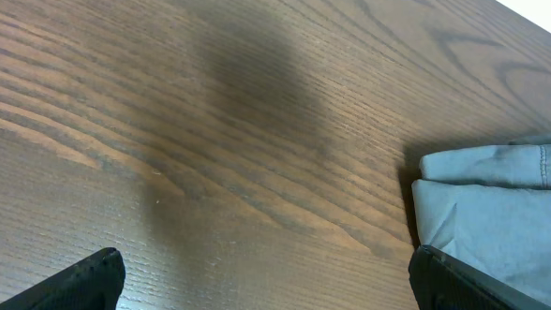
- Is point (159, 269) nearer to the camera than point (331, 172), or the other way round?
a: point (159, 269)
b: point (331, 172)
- a: point (159, 269)
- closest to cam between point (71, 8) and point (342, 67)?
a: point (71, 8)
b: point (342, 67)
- a: point (71, 8)
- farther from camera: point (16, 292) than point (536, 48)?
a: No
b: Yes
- a: No
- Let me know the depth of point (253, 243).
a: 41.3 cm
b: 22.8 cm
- b: 22.8 cm
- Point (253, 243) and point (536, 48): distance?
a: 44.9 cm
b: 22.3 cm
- a: 44.9 cm
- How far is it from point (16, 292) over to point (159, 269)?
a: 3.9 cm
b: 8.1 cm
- b: 8.1 cm
